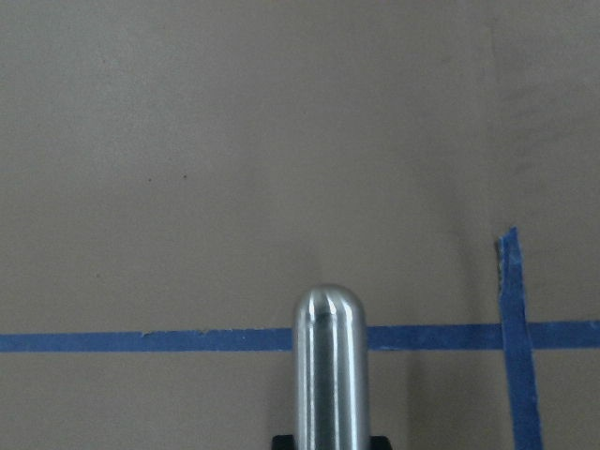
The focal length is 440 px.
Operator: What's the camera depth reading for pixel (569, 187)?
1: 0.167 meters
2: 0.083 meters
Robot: 1
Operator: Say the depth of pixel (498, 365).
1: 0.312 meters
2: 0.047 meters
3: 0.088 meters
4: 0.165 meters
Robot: 4
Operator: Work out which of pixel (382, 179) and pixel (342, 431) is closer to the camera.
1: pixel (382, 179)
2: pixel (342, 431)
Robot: 2
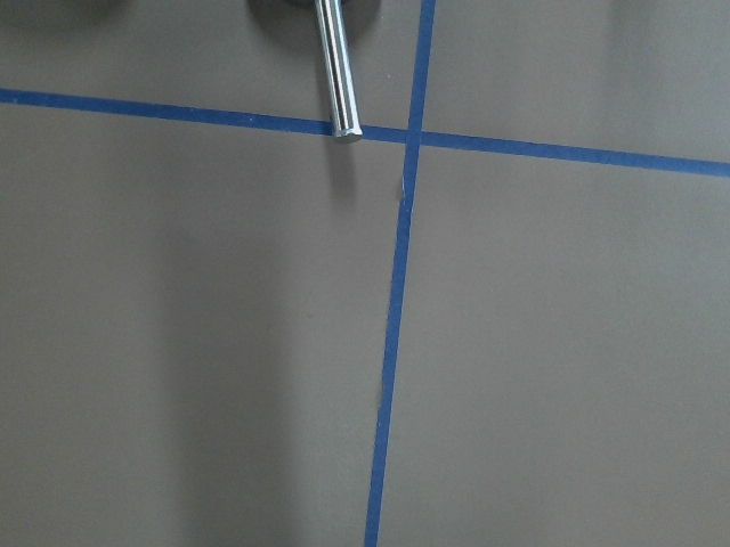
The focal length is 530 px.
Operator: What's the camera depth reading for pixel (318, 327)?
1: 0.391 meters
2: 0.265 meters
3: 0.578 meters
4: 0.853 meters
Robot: 1
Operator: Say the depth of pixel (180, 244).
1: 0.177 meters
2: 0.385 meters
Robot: 2
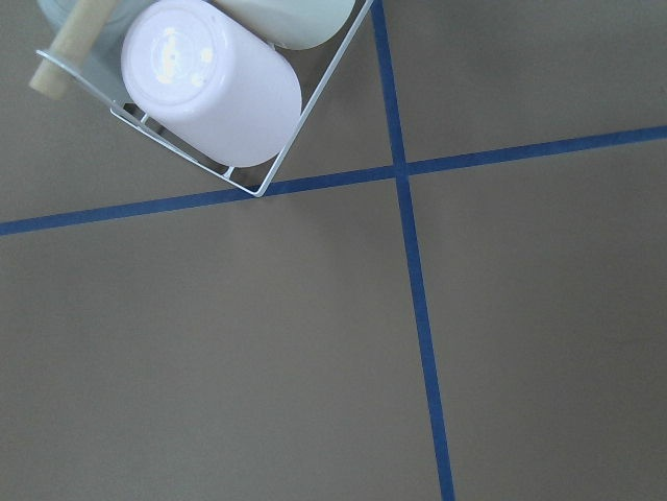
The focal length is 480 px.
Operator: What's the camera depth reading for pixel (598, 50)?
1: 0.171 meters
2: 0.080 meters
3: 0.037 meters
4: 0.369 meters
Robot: 4
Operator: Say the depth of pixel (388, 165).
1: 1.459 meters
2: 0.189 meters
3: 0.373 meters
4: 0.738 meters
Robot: 3
